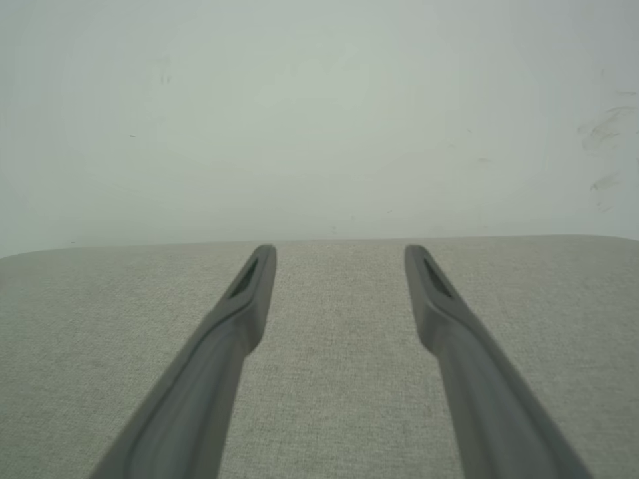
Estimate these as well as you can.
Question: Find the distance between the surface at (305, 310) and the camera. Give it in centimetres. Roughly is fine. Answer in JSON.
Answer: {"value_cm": 32}

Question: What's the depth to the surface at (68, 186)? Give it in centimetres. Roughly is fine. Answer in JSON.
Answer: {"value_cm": 72}

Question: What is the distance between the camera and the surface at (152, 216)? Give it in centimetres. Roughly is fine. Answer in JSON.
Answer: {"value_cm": 71}

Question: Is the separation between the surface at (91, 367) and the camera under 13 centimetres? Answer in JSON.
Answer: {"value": false}

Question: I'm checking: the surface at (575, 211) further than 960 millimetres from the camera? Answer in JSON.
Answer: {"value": false}

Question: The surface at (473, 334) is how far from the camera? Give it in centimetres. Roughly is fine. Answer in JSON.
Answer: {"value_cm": 7}

